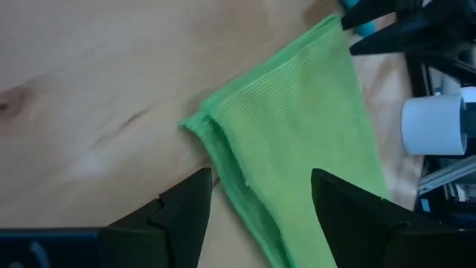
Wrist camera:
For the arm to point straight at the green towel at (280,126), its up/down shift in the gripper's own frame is 0.5 centimetres up.
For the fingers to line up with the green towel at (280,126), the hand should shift 1.7 centimetres to the right.
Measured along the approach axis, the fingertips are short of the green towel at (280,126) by 6.3 centimetres.
